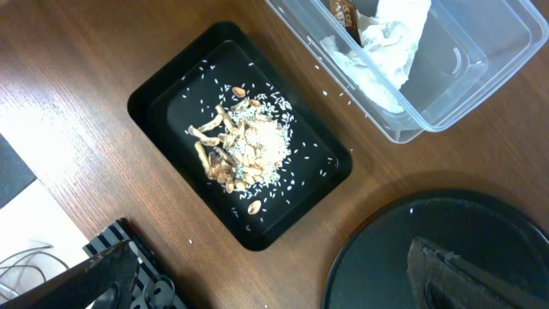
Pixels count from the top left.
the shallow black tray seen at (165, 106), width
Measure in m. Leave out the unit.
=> 0.276
